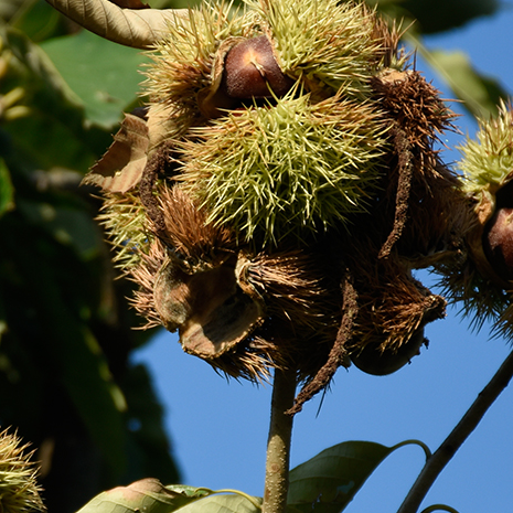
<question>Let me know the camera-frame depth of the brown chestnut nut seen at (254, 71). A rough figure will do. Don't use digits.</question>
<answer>Eighteen inches</answer>
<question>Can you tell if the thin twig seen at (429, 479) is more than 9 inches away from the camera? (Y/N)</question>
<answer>Y</answer>
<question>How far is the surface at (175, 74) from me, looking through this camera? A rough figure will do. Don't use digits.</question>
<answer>Eighteen inches</answer>
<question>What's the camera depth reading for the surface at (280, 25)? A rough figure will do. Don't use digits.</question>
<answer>Eighteen inches</answer>
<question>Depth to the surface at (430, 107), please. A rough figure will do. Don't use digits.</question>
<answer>Eighteen inches</answer>
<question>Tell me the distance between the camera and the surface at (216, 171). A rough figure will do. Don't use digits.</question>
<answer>Eighteen inches</answer>
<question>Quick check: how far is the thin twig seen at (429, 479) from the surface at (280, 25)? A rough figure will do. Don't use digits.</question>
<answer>Six inches</answer>
